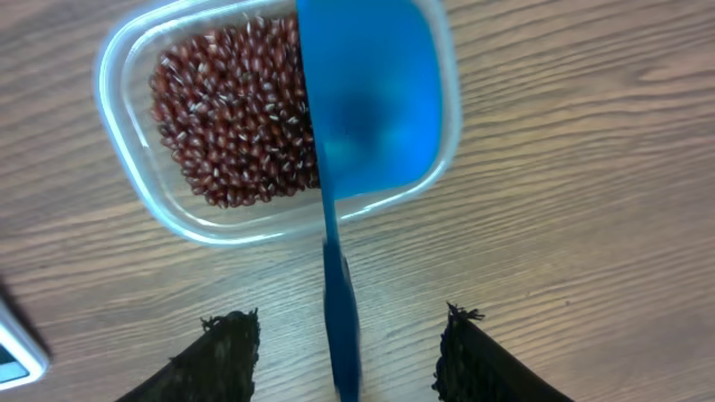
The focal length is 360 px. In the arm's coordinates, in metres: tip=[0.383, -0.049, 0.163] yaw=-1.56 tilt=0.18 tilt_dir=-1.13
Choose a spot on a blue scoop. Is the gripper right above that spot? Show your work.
Blue scoop: at (371, 67)
Going straight down, the gripper lands at: (321, 189)
Gap right in the picture: about 0.024 m
Gap up in the picture: about 0.065 m
Picture right, in the arm's axes = (cos(yaw), sin(yaw)) = (cos(-1.56), sin(-1.56)) = (0.011, -1.000)
Picture up, in the arm's axes = (-sin(yaw), cos(yaw)) = (1.000, 0.011)
Move = gap right * picture right + gap up * picture up = 0.024 * (0.011, -1.000) + 0.065 * (1.000, 0.011) = (0.065, -0.023) m
Target = tip + move = (0.383, -0.049) + (0.065, -0.023) = (0.448, -0.072) m
Distance to move = sqrt(0.065^2 + (-0.023)^2) = 0.069 m
Lined up (within 0.02 m)? 0.069 >= 0.02, so no
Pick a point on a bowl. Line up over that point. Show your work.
Bowl: at (160, 24)
Going straight down, the gripper lands at: (321, 189)
Gap right in the picture: about -0.066 m
Gap up in the picture: about 0.082 m
Picture right, in the arm's axes = (cos(yaw), sin(yaw)) = (cos(-1.56), sin(-1.56)) = (0.011, -1.000)
Picture up, in the arm's axes = (-sin(yaw), cos(yaw)) = (1.000, 0.011)
Move = gap right * picture right + gap up * picture up = -0.066 * (0.011, -1.000) + 0.082 * (1.000, 0.011) = (0.081, 0.067) m
Target = tip + move = (0.383, -0.049) + (0.081, 0.067) = (0.464, 0.018) m
Distance to move = sqrt(0.081^2 + 0.067^2) = 0.105 m
Lined up to begin with (within 0.02 m)? 0.105 >= 0.02, so no
